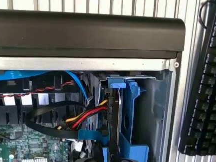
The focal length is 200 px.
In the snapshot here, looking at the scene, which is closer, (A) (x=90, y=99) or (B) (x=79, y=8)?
(A) (x=90, y=99)

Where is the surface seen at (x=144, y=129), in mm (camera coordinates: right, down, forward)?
(46, 64, 257)

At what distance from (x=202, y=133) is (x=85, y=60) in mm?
319

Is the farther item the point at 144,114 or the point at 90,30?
the point at 144,114

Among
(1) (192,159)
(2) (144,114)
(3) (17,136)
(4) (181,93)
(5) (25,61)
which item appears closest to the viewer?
(5) (25,61)

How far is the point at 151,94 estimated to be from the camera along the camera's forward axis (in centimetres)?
24.4

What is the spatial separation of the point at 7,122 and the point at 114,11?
0.797ft

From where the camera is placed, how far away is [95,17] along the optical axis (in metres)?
0.173

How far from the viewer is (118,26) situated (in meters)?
0.175

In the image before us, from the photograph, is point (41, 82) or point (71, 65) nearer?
point (71, 65)

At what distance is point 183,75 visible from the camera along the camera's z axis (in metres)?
0.395

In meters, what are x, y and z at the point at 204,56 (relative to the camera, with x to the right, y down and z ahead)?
(0.174, -0.044, 0.374)

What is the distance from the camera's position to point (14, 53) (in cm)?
15.6

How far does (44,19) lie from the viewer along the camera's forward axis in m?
0.161

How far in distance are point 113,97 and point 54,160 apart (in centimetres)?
21.0

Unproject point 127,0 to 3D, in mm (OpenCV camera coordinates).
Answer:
(33, -136, 345)

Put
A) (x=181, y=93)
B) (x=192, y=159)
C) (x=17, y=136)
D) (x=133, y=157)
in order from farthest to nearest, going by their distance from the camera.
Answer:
(x=192, y=159), (x=181, y=93), (x=17, y=136), (x=133, y=157)

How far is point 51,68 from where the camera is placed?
16.5 cm

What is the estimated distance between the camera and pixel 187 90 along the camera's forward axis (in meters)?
0.402

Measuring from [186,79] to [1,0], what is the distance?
1.166ft

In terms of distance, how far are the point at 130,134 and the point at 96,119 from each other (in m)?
0.050

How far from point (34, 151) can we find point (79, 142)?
4.10 inches

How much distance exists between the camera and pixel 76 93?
0.801 ft
